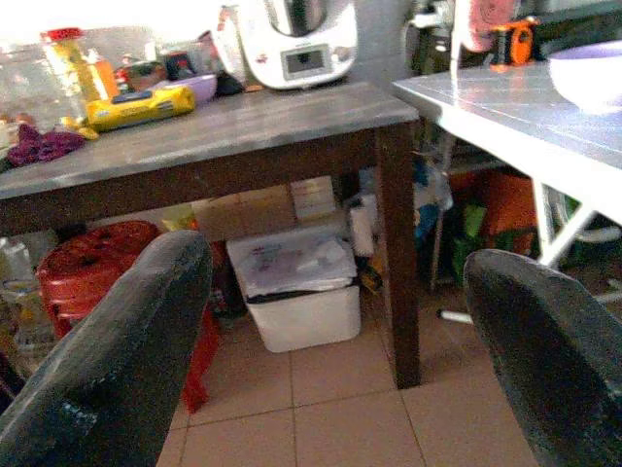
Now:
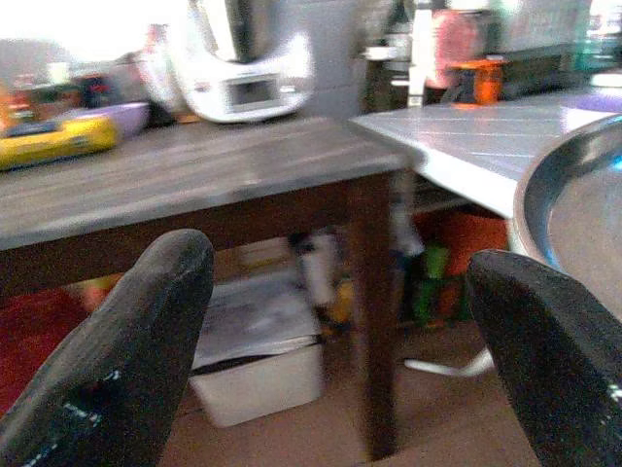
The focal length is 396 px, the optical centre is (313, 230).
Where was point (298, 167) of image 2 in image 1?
[331, 120]
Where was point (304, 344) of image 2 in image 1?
[343, 284]
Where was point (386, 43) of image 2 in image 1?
[433, 10]
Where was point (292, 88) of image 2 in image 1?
[339, 56]
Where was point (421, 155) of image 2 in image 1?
[439, 110]
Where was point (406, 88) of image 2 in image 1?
[449, 52]
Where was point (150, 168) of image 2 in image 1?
[217, 124]
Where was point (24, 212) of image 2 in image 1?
[128, 154]
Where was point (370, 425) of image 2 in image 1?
[397, 355]
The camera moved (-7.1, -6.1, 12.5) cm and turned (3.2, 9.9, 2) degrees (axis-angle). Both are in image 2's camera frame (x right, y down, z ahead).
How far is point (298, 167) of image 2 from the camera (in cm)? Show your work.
Same point in image 1: (331, 120)
Lens distortion: small
Without the rotation = (331, 120) rotated by (-3.2, -9.9, -2) degrees = (259, 143)
Disparity in x = 259 - 298 = -39 px
Pixels from centre = 259 - 313 = -54 px
Depth = (focal length · move right - pixels from centre · move ahead) / disparity = (396 · (-7.1) - (-54) · 12.5) / (-39) = (-2811.6 - (-675)) / (-39) = -2136.6 / (-39) = 54.8 cm
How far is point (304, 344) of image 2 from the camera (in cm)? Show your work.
Same point in image 1: (343, 284)
Lens distortion: small
Without the rotation = (343, 284) rotated by (-3.2, -9.9, -2) degrees = (277, 307)
Disparity in y = 307 - 344 = -37 px
Pixels from centre = 307 - 230 = 77 px
Depth = (focal length · move down - pixels from centre · move ahead) / disparity = (396 · (-6.1) - 77 · 12.5) / (-37) = (-2415.6 - 962.5) / (-37) = -3378.1 / (-37) = 91.3 cm
